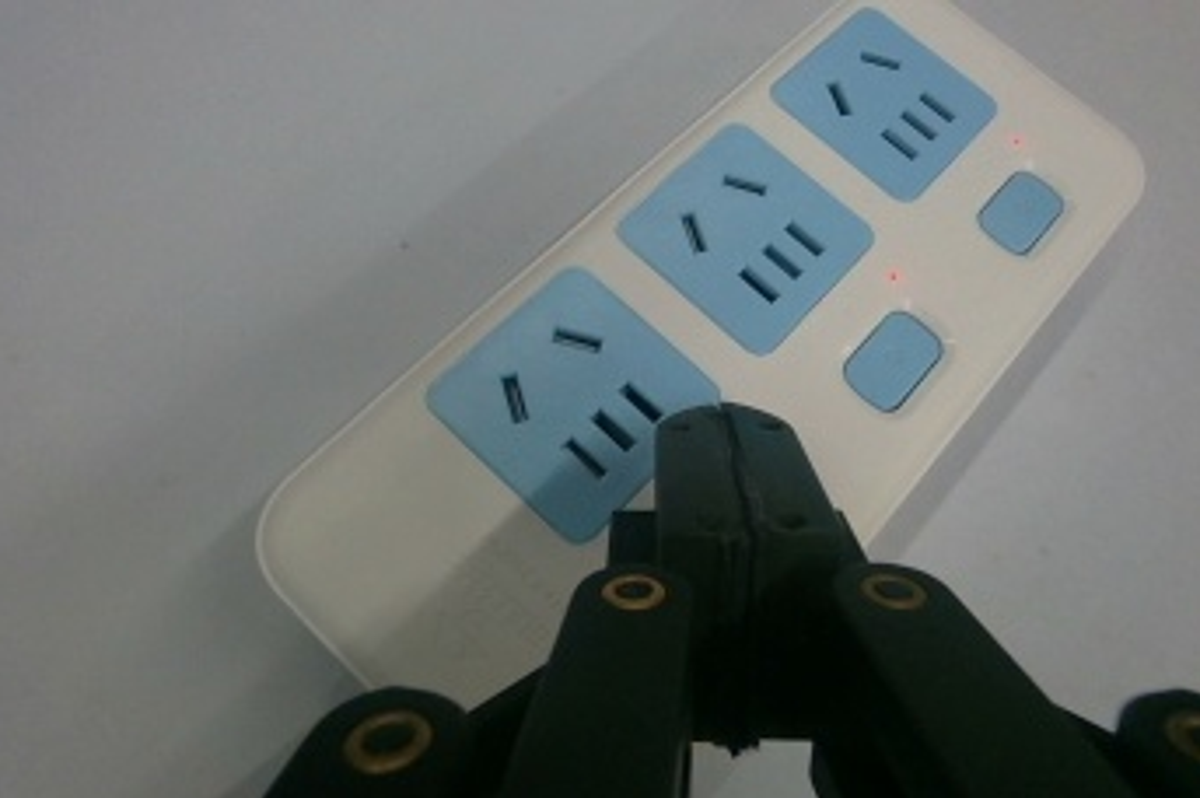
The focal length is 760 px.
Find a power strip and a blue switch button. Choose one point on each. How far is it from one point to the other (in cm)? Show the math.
Power strip: pixel (823, 271), depth ≈ 13.1 cm
Blue switch button: pixel (886, 369), depth ≈ 12.7 cm
Offset in the image plane ≈ 2.0 cm
Depth offset = 13.1 − 12.7 = 0.4 cm
Straight-line distance = √(offset in the image plane² + depth offset²) = √(2.0² + 0.4²) = 2.0 cm
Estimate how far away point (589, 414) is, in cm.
11.8
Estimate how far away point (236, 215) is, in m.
0.155
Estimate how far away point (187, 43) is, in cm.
16.5
